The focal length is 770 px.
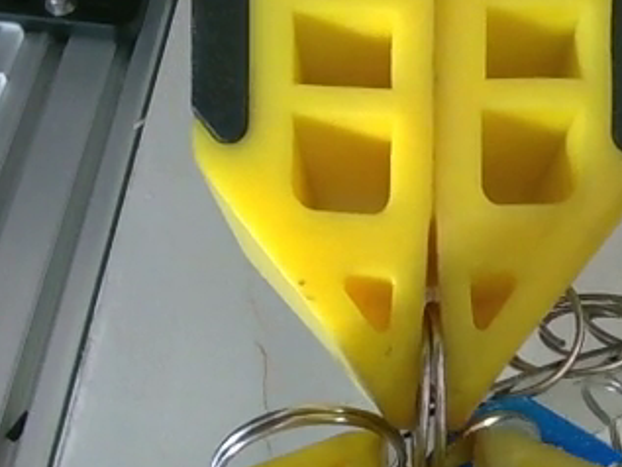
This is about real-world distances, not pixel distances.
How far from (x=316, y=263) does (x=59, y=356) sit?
0.784ft

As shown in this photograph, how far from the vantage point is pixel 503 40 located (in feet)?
0.273

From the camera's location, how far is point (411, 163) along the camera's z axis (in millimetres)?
81

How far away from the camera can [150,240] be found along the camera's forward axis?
1.052 ft

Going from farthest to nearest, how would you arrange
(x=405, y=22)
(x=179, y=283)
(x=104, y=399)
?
(x=179, y=283) > (x=104, y=399) > (x=405, y=22)

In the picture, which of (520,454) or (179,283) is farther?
(179,283)

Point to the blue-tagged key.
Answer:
(552, 432)

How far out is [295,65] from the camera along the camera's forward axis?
8.4 cm

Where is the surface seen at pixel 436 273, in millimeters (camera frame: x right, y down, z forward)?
(14, 4, 84)

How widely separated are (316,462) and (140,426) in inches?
8.50

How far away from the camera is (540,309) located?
0.082m

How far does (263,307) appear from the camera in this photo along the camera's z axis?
308 millimetres

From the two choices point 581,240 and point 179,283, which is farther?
point 179,283

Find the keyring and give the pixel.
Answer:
(428, 407)

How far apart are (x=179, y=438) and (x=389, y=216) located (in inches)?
8.74

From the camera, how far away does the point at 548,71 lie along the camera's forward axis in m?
0.086

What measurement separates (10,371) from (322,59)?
24.6cm

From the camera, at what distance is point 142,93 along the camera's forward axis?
356 mm

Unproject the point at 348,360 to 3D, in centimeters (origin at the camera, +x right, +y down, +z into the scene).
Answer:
(0.4, 1.3, 8.3)
